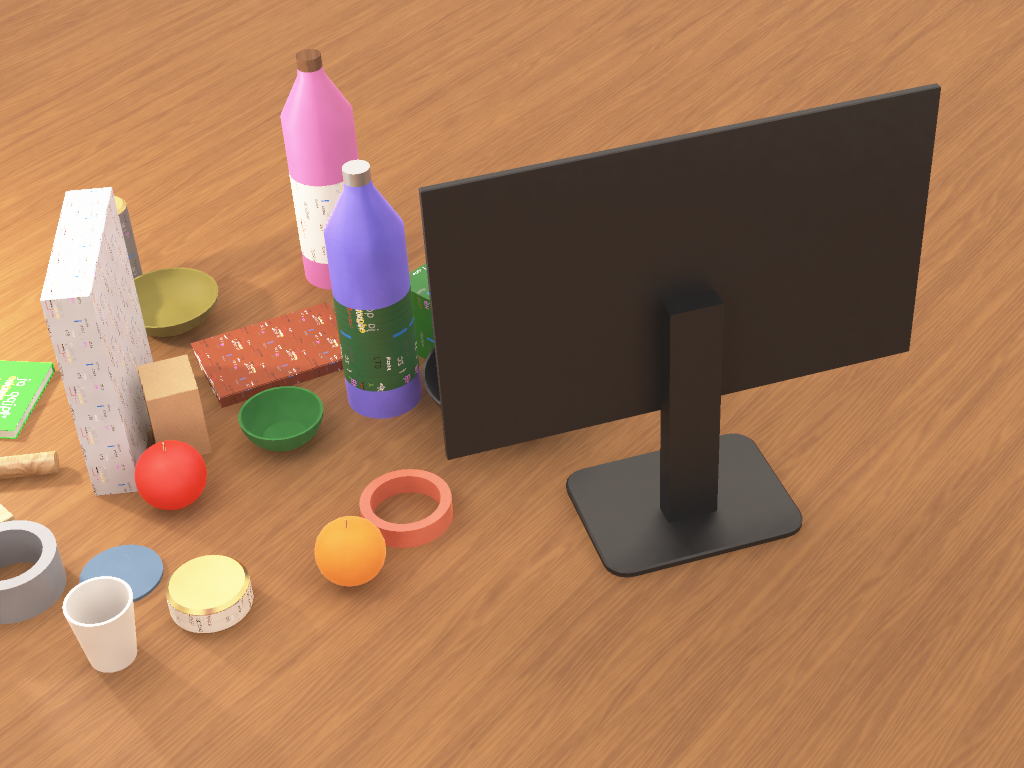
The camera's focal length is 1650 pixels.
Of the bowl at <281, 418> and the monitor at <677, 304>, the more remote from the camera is the bowl.
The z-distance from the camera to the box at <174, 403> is 1.82m.
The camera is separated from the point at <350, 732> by 1.55m.
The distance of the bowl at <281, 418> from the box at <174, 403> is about 0.14m.
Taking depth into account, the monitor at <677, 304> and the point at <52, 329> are 0.64m apart.
